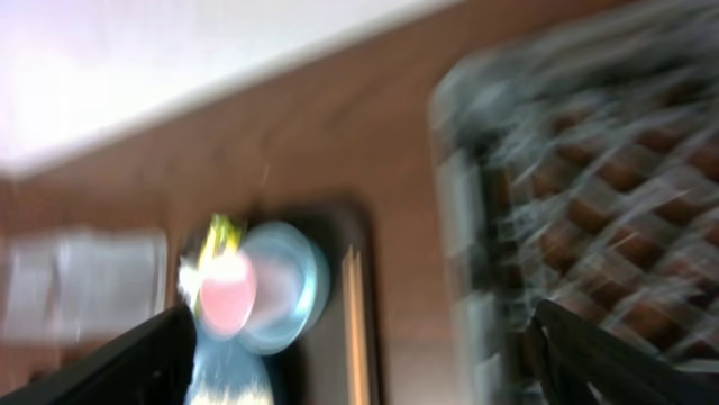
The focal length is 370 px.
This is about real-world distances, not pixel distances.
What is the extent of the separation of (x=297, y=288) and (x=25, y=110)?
0.592 metres

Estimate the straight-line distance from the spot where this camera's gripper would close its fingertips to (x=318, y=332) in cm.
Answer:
32.1

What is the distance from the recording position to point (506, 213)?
1.022ft

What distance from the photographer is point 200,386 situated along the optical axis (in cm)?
46.2

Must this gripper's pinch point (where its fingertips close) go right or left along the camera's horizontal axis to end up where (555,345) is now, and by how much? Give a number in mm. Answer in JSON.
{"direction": "right", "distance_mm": 45}

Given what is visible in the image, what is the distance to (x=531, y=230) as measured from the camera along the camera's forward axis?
301 mm

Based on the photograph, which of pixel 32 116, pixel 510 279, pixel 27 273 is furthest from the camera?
pixel 27 273

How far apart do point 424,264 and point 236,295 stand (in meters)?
0.182

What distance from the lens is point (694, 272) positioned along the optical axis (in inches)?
9.90

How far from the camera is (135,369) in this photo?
0.070 metres

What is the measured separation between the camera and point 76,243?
671 mm

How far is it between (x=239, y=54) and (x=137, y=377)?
0.481 m

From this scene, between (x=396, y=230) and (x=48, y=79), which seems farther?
(x=48, y=79)

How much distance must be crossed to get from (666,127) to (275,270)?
349 millimetres

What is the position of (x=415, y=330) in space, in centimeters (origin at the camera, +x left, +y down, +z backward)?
(-5.6, 12.3, -34.6)

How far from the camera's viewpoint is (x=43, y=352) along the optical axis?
2.172 feet

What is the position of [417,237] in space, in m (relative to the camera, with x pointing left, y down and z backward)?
(-0.061, 0.037, -0.362)

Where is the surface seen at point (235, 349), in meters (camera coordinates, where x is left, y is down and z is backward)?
(0.147, 0.181, -0.443)

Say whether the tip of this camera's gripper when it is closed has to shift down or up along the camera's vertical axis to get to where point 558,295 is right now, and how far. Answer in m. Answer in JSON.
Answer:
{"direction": "down", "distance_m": 0.039}

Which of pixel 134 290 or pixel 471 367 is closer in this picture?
pixel 471 367

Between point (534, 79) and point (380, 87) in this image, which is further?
point (380, 87)

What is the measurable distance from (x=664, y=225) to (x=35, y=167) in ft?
3.675

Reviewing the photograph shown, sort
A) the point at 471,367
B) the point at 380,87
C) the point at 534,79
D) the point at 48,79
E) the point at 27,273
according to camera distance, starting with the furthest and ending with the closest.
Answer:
the point at 27,273, the point at 48,79, the point at 380,87, the point at 534,79, the point at 471,367

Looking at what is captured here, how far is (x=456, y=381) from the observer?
320 millimetres

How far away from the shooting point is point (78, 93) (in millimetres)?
556

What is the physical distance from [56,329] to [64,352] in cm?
5.4

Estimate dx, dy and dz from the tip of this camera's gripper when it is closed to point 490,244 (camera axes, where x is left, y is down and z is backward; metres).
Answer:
(-0.111, 0.001, -0.207)
